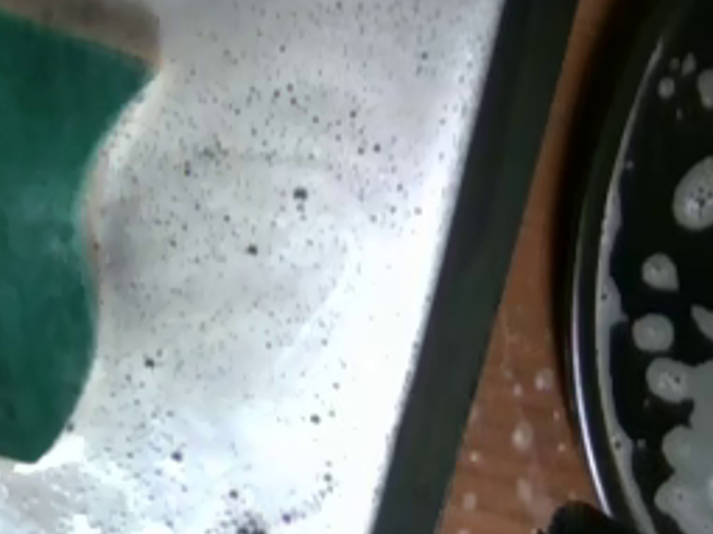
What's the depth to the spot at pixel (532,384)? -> 0.31 metres
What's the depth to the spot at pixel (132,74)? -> 0.23 metres
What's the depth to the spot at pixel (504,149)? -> 0.27 metres
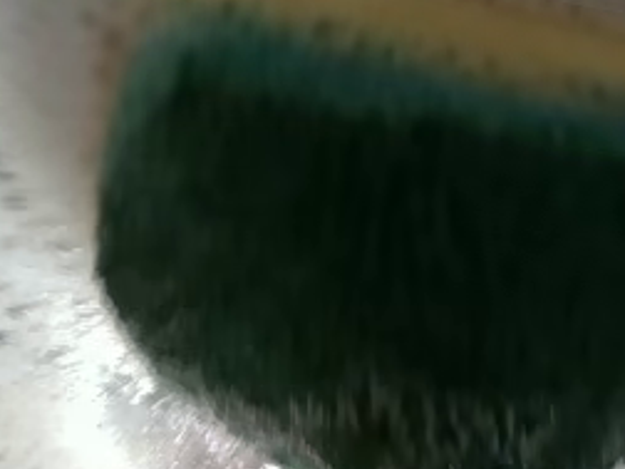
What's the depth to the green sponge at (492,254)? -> 0.07 metres
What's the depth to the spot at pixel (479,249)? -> 0.07 metres
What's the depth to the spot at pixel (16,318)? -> 0.09 metres
